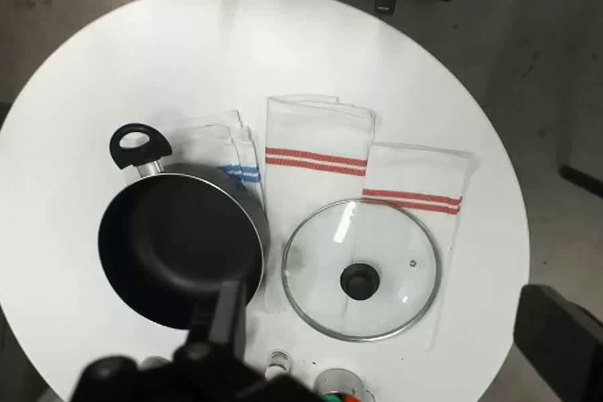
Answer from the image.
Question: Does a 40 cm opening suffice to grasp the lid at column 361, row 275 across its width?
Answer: Yes.

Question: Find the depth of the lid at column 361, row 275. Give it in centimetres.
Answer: 74.9 cm.

